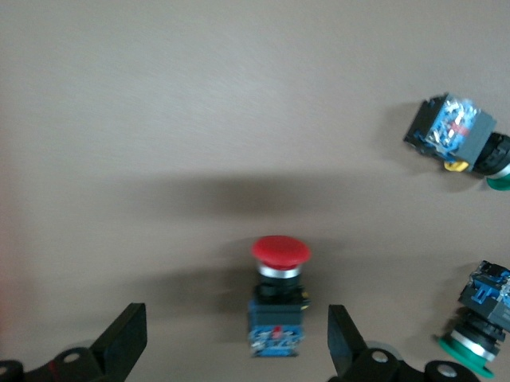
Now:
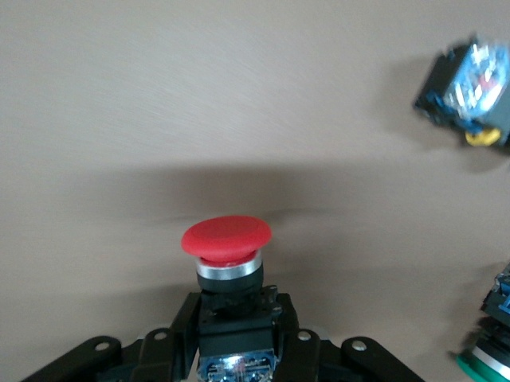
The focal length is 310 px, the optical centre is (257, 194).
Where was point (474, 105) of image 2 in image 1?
[447, 143]
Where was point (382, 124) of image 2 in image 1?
[380, 153]
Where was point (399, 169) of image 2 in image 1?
[393, 188]
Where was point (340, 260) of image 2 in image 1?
[346, 259]
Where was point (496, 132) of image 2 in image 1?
[465, 163]
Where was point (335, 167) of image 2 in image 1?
[343, 186]
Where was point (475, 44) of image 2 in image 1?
[448, 100]
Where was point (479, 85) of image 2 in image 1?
[451, 128]
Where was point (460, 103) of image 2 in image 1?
[437, 140]
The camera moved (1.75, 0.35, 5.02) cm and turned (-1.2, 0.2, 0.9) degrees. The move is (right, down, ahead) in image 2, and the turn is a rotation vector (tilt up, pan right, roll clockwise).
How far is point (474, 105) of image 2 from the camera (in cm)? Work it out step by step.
Match in image 1: (447, 143)
Lens distortion: small
With the camera's turn undone = (447, 143) rotated by (1.2, -0.2, -0.9) degrees = (445, 133)
Disparity in x = 445 − 474 = -29 px
Pixels from centre = 445 − 257 = 188 px
Depth = (focal length × move right − pixels from centre × move ahead) ÷ disparity = (310 × 1.75 − 188 × 5.02) ÷ (-29) = (542.5 − 943.76) ÷ (-29) = -401.26 ÷ (-29) = 13.8 cm
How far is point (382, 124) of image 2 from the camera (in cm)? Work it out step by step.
Match in image 1: (380, 153)
Lens distortion: small
With the camera's turn undone = (380, 153) rotated by (1.2, -0.2, -0.9) degrees = (378, 145)
Disparity in y = 145 − 124 = 21 px
Pixels from centre = 145 − 194 = -49 px
Depth = (focal length × move down − pixels from centre × move ahead) ÷ disparity = (310 × 0.35 − (-49) × 5.02) ÷ 21 = (108.5 − (-245.98)) ÷ 21 = 354.48 ÷ 21 = 16.9 cm
